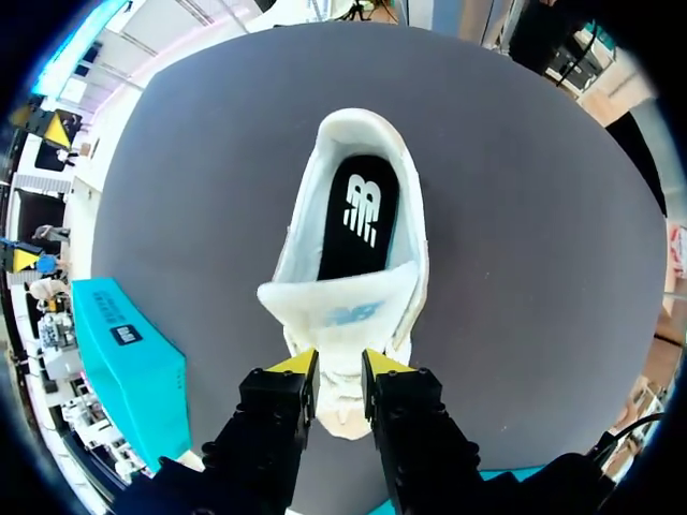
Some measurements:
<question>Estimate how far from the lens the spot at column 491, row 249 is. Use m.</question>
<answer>0.199 m.</answer>
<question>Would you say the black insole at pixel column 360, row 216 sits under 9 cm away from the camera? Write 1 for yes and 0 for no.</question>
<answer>0</answer>
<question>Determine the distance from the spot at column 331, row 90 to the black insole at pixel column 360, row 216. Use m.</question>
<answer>0.192 m.</answer>
